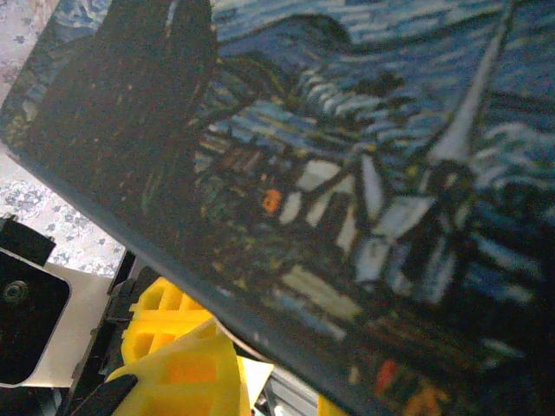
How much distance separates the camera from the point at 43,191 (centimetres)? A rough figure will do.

54

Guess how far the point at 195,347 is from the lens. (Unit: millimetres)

74

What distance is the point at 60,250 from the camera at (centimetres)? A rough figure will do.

57

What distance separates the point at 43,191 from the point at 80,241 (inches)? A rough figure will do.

4

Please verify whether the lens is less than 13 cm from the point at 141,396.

yes

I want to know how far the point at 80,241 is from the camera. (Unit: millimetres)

588

